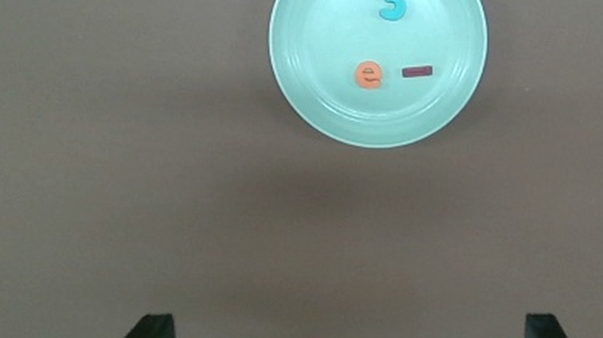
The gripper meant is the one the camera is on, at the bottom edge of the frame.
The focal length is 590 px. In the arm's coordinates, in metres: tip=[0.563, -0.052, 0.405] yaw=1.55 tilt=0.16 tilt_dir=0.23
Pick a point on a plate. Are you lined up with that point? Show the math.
Plate: pixel (376, 20)
Where the gripper would land: (361, 66)
Offset right in the picture ≈ 0.016 m
Offset up in the picture ≈ 0.042 m
Picture right, in the arm's axes = (cos(yaw), sin(yaw)) = (cos(1.55), sin(1.55)) = (0.021, 1.000)
Picture up, in the arm's axes = (-sin(yaw), cos(yaw)) = (-1.000, 0.021)
Move = offset right × picture right + offset up × picture up = 0.016 × (0.021, 1.000) + 0.042 × (-1.000, 0.021) = (-0.042, 0.017) m
Target = tip + move = (0.563, -0.052) + (-0.042, 0.017) = (0.521, -0.035) m
Distance to move = √((-0.042)² + 0.017²) = 0.045 m
Lined up (within 0.02 m)? 0.045 ≥ 0.02, so no
